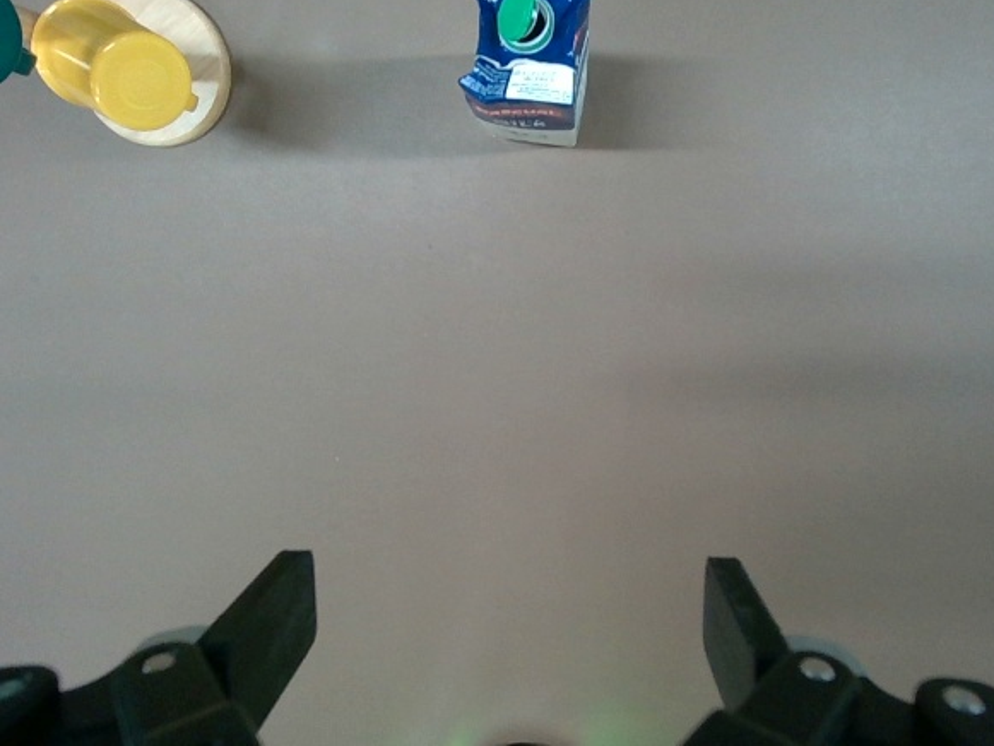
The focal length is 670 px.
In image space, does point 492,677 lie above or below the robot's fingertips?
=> below
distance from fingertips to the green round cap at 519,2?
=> around 12.9 inches
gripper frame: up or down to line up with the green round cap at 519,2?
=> up
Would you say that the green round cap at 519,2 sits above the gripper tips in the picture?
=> yes
